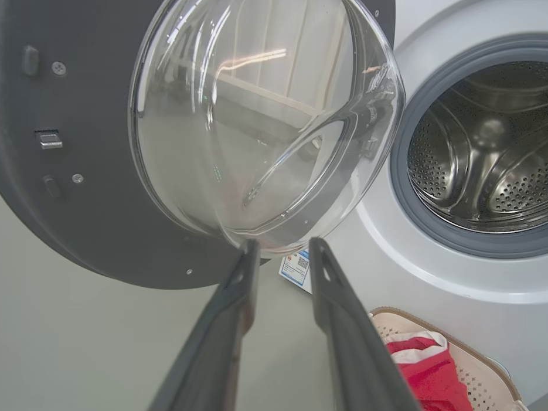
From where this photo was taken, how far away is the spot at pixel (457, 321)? 52.4 centimeters.
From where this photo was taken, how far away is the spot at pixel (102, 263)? 26.1 centimeters.
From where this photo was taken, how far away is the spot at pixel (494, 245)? 46.0 centimeters.
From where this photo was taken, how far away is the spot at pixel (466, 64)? 39.4 centimeters.
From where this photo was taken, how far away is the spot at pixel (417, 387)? 45.1 centimeters.
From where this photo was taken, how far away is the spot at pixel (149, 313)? 60.5 centimeters.
